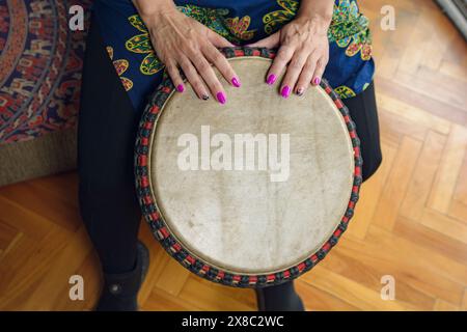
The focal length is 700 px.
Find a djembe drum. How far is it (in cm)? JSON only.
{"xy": [247, 176], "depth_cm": 112.7}
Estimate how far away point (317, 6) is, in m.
1.238
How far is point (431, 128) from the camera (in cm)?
176.7
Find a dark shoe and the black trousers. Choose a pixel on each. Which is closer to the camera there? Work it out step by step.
Dark shoe: at (125, 285), depth ≈ 142.8 cm
Black trousers: at (117, 157), depth ≈ 122.8 cm
Compare the depths: 122.8 < 142.8
Answer: black trousers
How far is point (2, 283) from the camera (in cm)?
150.7
